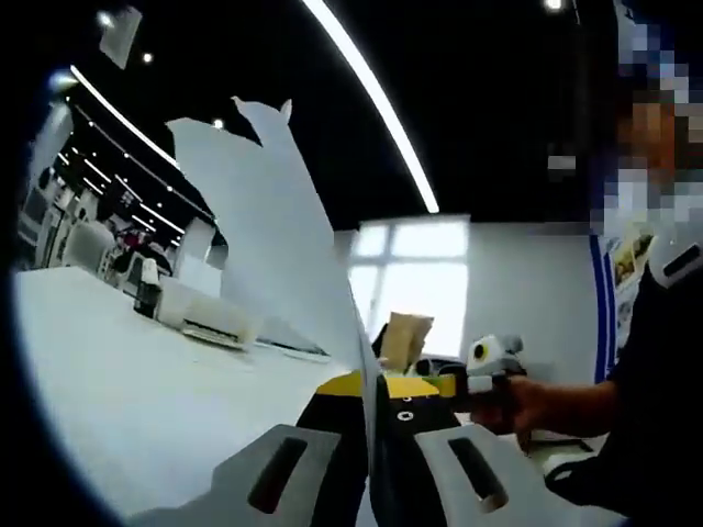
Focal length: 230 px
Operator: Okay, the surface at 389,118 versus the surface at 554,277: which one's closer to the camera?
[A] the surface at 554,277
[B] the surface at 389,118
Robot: [B]
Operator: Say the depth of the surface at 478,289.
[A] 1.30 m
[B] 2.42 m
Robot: [B]
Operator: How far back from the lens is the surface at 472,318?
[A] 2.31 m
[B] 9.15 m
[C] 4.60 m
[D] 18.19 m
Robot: [A]
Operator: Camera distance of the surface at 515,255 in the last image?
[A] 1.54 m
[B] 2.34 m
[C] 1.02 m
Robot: [B]
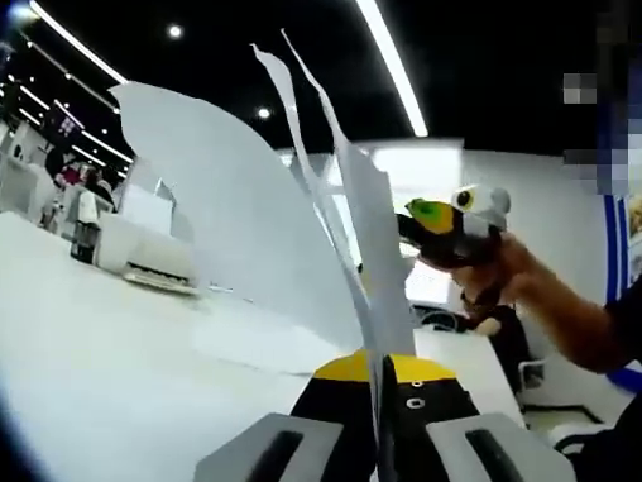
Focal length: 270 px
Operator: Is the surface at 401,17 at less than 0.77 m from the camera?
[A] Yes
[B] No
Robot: [B]
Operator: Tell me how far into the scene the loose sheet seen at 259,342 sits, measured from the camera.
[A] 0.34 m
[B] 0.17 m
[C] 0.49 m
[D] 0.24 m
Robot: [C]
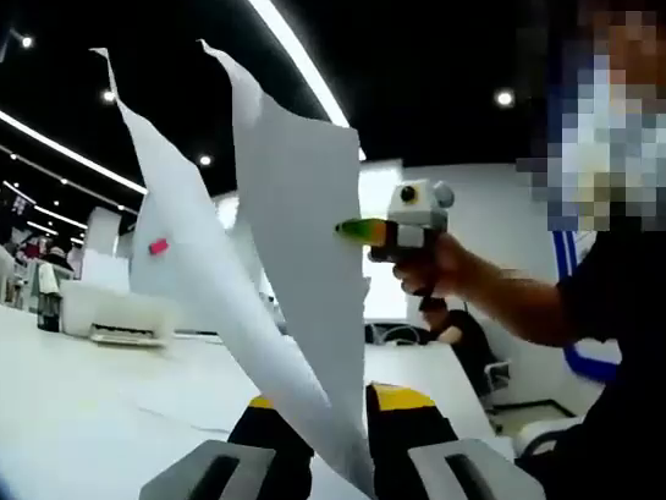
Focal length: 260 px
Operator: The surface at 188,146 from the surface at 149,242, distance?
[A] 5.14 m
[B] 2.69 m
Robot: [B]
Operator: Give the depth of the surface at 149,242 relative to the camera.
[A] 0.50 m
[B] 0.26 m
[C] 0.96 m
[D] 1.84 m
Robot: [C]
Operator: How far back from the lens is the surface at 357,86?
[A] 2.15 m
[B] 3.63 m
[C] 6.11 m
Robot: [A]
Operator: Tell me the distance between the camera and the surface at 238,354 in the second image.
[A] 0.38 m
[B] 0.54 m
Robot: [A]
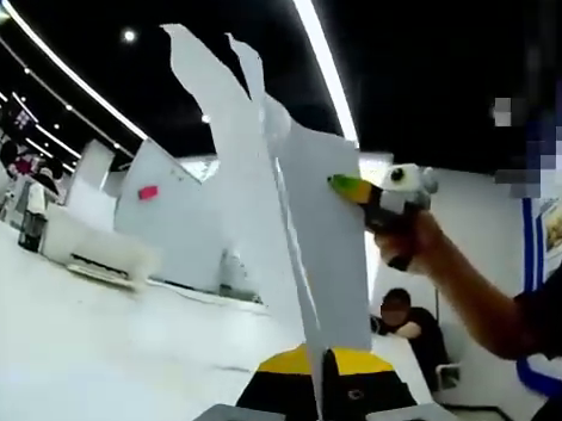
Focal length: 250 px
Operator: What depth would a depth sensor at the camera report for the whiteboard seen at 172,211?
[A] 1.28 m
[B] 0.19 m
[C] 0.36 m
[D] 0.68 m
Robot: [A]
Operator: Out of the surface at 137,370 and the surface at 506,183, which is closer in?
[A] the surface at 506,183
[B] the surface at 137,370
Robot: [B]
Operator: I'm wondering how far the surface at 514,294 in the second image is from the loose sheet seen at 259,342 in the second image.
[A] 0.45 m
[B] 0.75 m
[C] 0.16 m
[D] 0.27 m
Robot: [A]
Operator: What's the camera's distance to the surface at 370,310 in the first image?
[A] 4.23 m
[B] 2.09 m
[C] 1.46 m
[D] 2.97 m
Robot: [D]
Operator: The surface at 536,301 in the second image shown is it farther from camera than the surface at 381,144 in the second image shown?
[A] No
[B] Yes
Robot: [A]
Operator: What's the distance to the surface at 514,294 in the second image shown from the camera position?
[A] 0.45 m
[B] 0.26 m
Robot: [B]
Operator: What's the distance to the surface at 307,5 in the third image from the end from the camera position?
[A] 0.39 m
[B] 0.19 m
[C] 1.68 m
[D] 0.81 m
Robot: [C]
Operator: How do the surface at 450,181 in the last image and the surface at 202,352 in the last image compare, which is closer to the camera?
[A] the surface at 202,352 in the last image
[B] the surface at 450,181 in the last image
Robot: [A]
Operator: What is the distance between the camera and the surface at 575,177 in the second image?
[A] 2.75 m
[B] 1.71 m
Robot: [B]
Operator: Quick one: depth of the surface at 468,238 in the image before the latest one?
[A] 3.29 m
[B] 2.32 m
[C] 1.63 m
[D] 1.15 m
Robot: [B]
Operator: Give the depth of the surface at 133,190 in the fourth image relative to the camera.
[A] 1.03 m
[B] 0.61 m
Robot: [A]
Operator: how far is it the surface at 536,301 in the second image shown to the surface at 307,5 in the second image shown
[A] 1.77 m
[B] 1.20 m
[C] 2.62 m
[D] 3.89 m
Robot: [C]
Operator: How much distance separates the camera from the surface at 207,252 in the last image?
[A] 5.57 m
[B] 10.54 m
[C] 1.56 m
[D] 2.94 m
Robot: [C]
